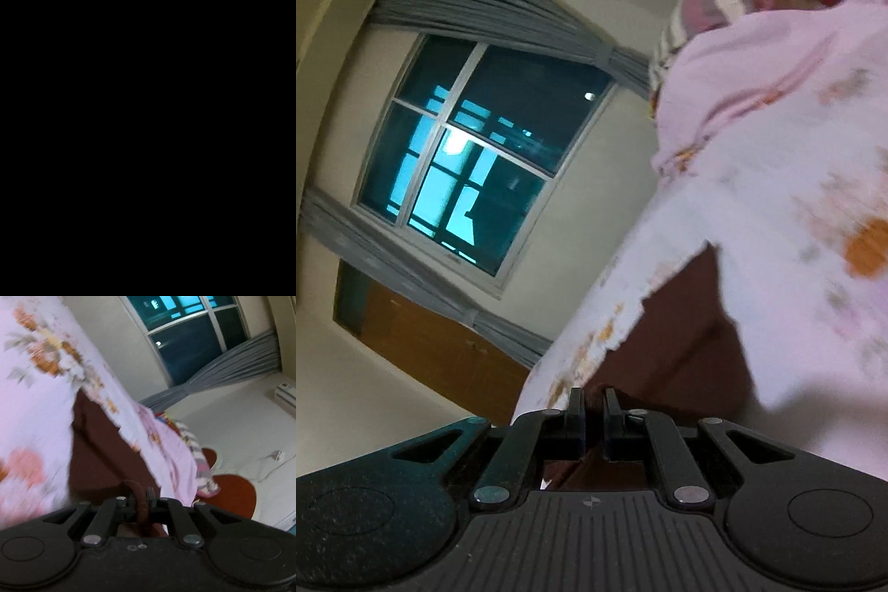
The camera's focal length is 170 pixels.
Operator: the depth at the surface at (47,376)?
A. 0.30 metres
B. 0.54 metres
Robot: A
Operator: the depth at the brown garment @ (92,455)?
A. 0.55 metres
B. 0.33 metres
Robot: B
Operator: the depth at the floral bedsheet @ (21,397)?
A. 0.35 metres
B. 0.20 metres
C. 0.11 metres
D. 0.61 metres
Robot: B
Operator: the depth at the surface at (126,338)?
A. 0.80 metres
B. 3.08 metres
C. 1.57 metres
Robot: C
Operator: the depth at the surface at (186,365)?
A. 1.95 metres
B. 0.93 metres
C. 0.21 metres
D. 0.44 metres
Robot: A
